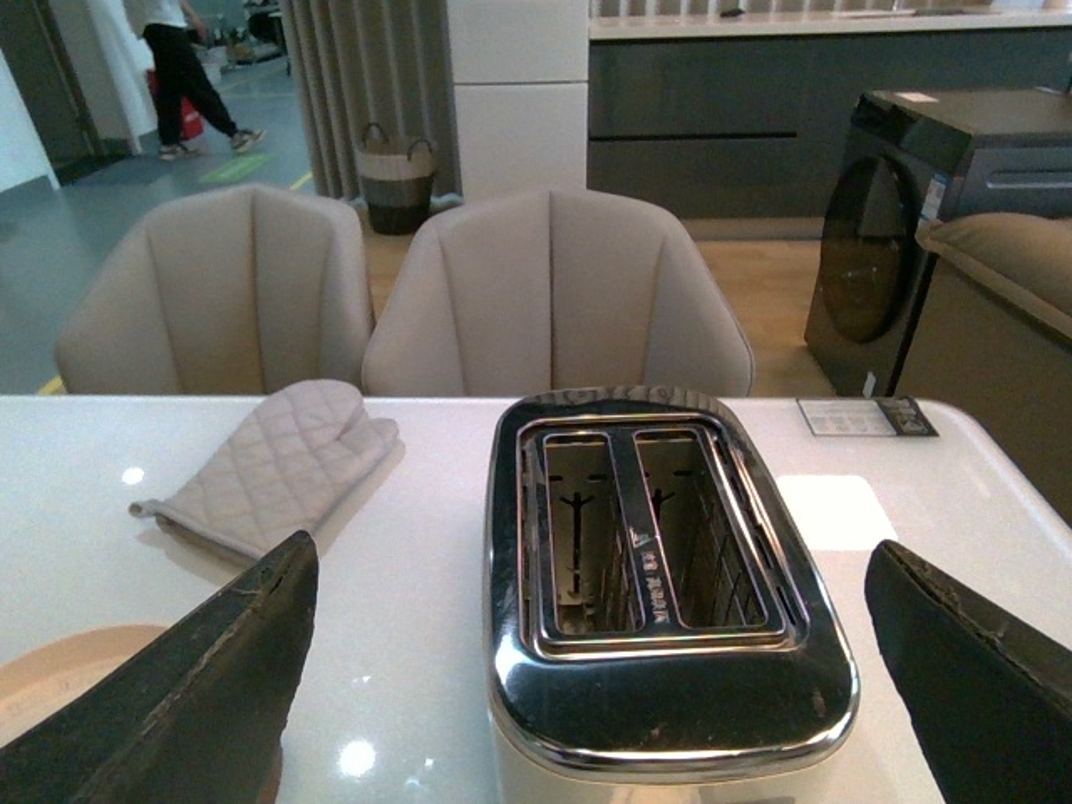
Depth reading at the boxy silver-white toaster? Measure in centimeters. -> 26.2 centimetres, roughly.
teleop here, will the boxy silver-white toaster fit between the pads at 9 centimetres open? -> no
